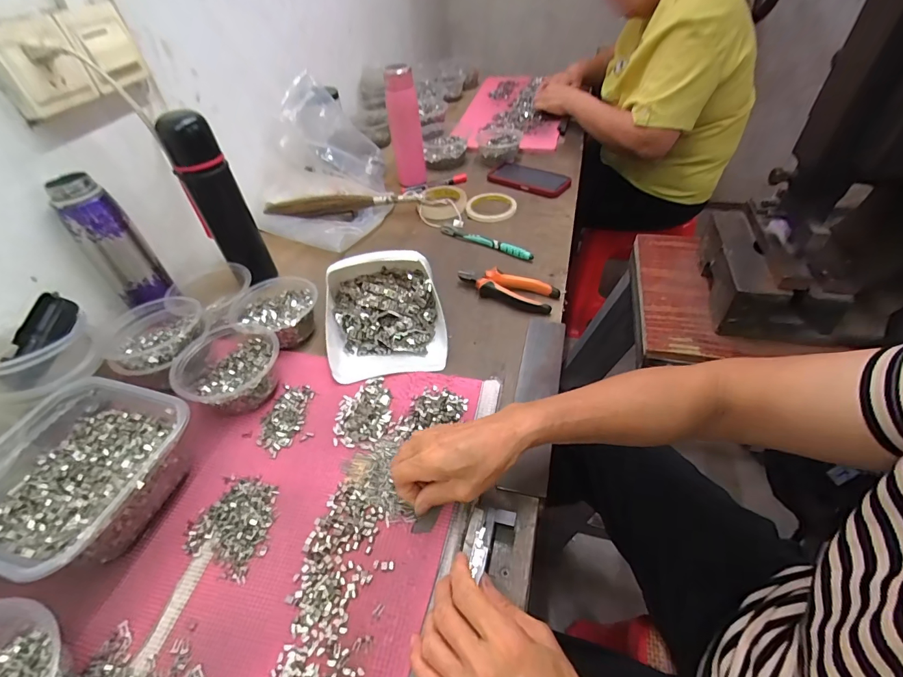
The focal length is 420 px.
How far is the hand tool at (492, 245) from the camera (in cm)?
72.4
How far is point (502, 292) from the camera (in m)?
0.611
